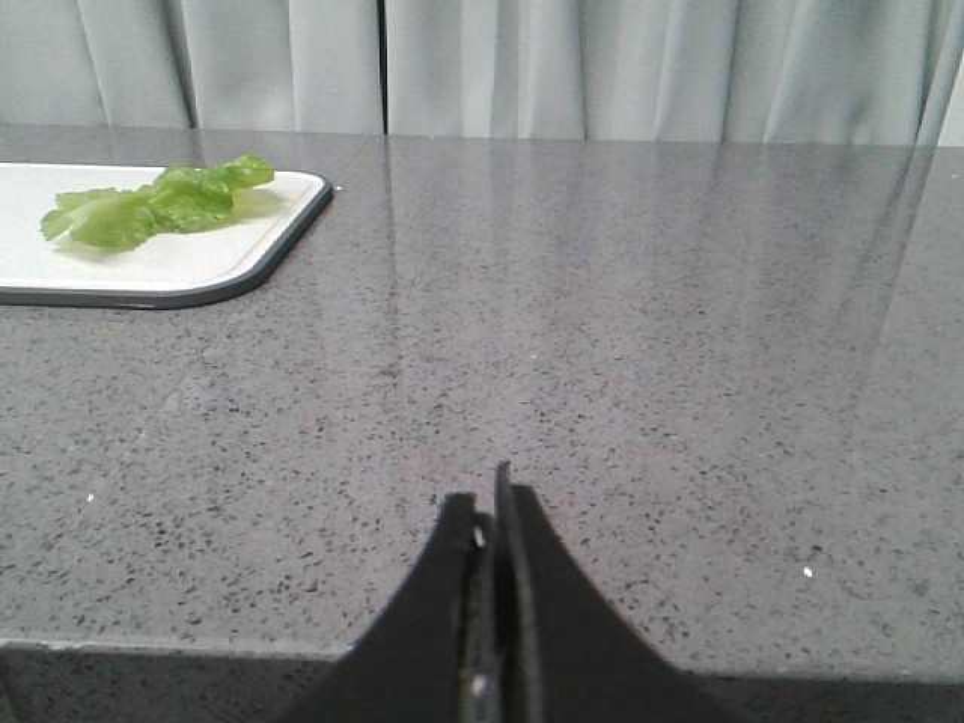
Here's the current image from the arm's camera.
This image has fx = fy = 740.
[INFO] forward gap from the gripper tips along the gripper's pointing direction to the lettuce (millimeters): 363
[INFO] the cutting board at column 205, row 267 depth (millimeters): 403
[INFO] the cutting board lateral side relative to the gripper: left
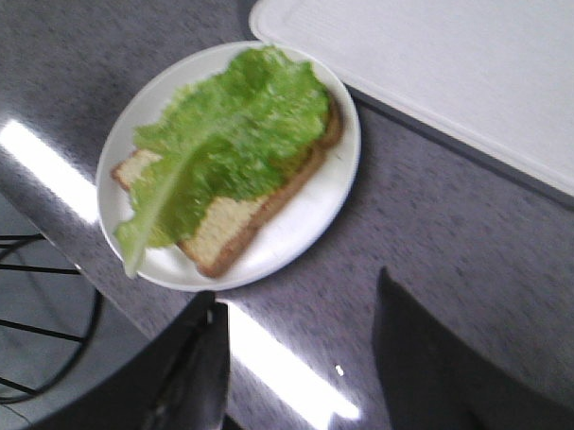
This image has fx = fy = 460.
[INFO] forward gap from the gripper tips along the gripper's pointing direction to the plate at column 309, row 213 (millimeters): 169
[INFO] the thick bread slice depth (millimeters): 282
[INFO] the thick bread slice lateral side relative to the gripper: left
